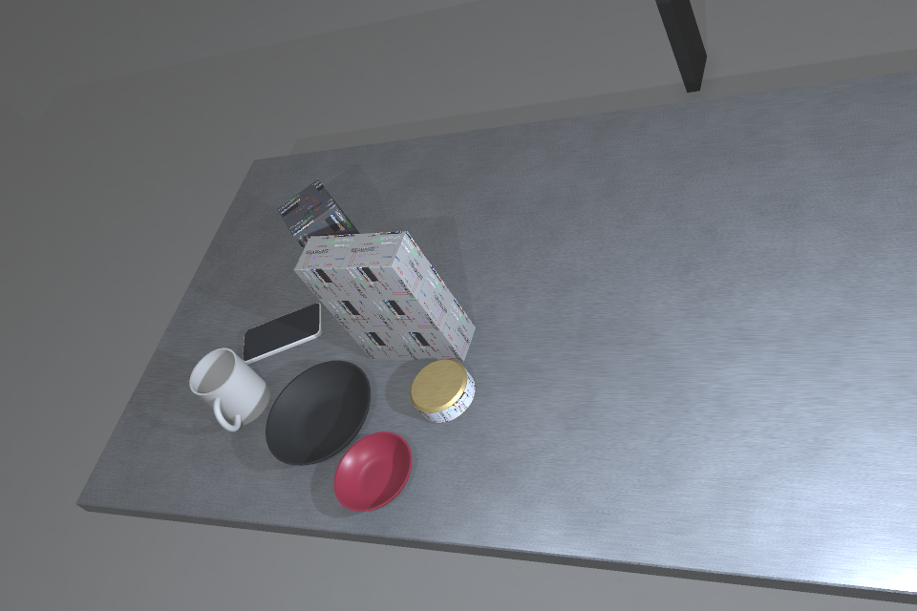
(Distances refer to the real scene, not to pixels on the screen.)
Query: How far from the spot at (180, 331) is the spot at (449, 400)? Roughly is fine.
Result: The real-world distance between the spot at (449, 400) and the spot at (180, 331) is approximately 2 ft.
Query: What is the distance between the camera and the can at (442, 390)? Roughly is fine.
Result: Measured from the camera, the can at (442, 390) is 4 ft away.
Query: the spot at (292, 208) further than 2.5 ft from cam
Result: Yes
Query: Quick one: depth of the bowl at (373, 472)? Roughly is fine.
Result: From the viewpoint of this photo, the bowl at (373, 472) is 4 ft away.
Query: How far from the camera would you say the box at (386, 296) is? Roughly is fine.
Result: In this image, the depth of the box at (386, 296) is roughly 4 ft.
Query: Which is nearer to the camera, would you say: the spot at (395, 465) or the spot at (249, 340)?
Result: Comparing how far the spot at (395, 465) and the spot at (249, 340) are from the camera, the nearer is the spot at (395, 465).
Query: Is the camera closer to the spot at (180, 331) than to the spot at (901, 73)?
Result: No
